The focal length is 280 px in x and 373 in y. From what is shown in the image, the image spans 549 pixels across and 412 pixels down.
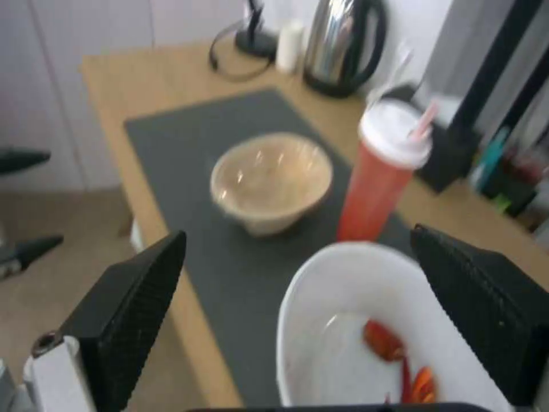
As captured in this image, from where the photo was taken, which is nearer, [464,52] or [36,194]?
[464,52]

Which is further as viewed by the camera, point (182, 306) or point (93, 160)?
point (93, 160)

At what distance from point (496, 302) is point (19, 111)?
1.614 m

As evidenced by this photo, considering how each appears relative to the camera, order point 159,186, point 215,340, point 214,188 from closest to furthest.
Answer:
1. point 215,340
2. point 214,188
3. point 159,186

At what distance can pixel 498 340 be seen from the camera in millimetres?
79

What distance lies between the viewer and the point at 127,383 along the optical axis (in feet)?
0.263

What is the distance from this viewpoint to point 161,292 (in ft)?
0.325

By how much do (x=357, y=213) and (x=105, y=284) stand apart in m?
0.363

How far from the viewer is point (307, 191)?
19.01 inches

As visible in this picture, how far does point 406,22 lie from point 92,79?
76.6cm

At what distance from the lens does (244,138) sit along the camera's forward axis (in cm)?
60.7

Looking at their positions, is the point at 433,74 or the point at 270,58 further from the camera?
the point at 270,58

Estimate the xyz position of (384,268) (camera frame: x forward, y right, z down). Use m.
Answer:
(0.369, 0.143, 0.058)

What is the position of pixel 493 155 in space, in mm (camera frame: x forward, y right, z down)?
(869, 686, -130)

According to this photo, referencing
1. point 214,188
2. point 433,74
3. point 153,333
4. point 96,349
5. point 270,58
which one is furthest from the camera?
point 270,58

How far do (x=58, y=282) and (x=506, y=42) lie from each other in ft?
5.497

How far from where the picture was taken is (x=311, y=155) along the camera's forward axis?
511mm

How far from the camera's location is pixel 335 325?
393mm

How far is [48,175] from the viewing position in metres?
1.366

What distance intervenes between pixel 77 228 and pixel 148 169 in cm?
115.7

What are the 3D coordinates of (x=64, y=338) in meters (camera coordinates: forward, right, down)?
(0.067, -0.051, 0.023)

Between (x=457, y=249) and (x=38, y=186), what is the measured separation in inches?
71.42

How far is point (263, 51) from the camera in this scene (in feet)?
2.815
